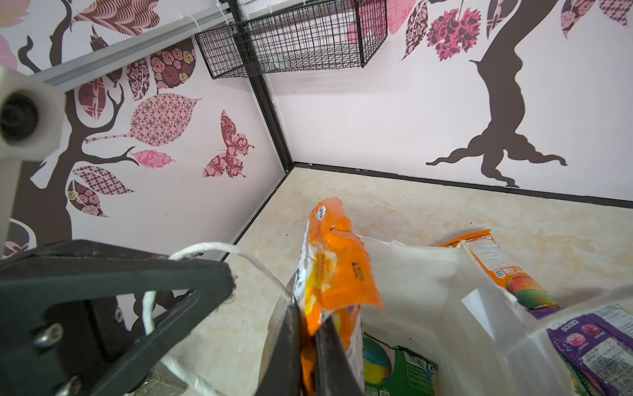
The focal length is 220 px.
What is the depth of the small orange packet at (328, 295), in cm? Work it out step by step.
Physical size ~ 3.1 cm
Opposite edges: (296, 299), (377, 289)
Apparent size = sqrt((377 - 296)**2 + (299 - 289)**2) = 82 px
Distance from the camera = focal length * physical size / apparent size = 220 * 3.1 / 82 = 8.3 cm
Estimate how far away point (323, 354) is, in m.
0.064
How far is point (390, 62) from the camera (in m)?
0.493
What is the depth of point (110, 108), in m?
0.398
